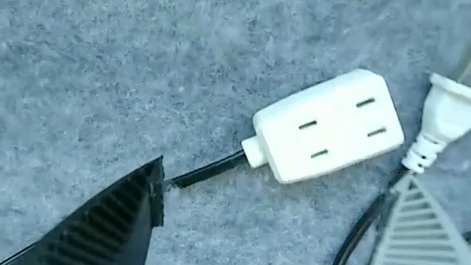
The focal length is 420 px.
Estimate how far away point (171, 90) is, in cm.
17.7
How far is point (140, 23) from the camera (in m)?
0.173
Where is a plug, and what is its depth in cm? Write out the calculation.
Pixel: (341, 122)
Opposite edges: (246, 155), (392, 103)
Size in pixels = sqrt((392 - 246)**2 + (155 - 103)**2) = 155 px
True size ~ 5.6 cm
Distance = focal length * true size / size in pixels = 420 * 5.6 / 155 = 15.2 cm
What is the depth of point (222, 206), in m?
0.184
